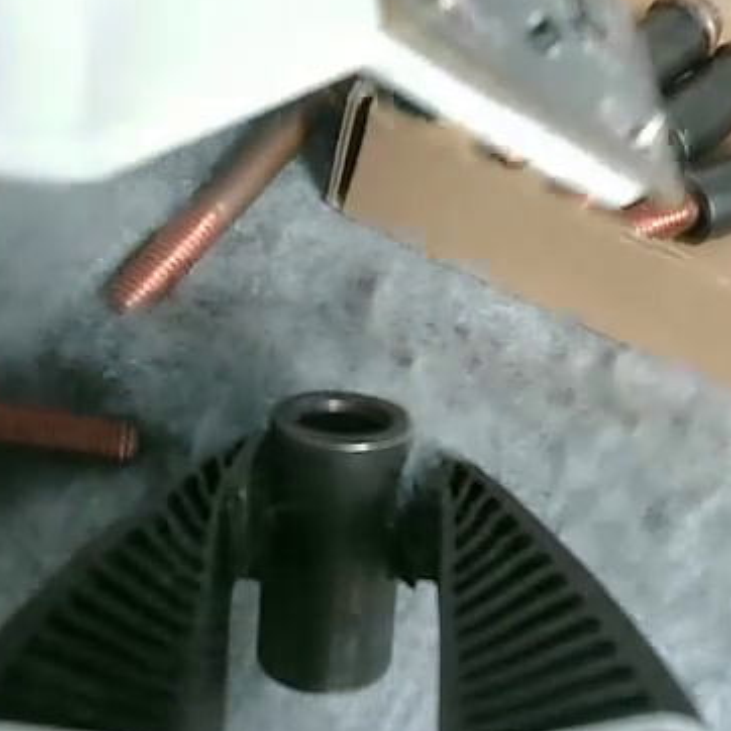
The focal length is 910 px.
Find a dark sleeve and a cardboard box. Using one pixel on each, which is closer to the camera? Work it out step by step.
Dark sleeve: at (334, 554), depth ≈ 11.3 cm
Cardboard box: at (564, 241), depth ≈ 17.8 cm
Compare the depths: 11.3 < 17.8
Closer: dark sleeve
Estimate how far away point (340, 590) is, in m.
0.113
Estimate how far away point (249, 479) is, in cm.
11.3
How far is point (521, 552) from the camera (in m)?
0.101
